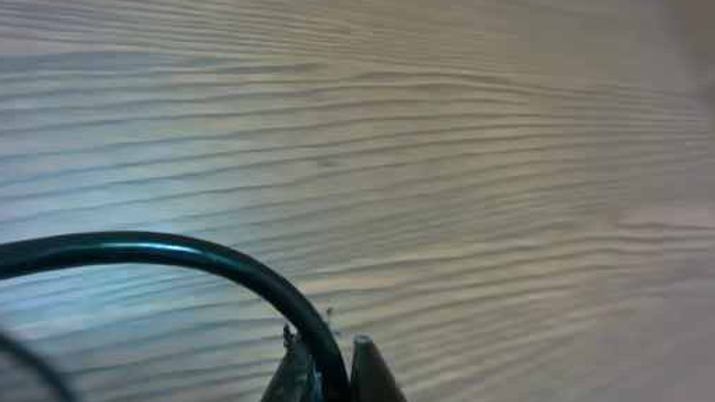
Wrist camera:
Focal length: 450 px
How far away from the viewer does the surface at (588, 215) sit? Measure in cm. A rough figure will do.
Close to 34 centimetres.

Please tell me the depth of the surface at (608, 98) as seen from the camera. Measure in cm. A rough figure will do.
That's 41 centimetres.

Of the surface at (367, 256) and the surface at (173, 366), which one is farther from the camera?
Looks like the surface at (367, 256).

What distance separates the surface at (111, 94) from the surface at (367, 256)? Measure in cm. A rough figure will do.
About 15 centimetres, straight-line.

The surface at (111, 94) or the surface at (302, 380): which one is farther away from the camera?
The more distant is the surface at (111, 94).

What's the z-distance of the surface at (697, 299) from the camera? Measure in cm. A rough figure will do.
The depth is 37 centimetres.

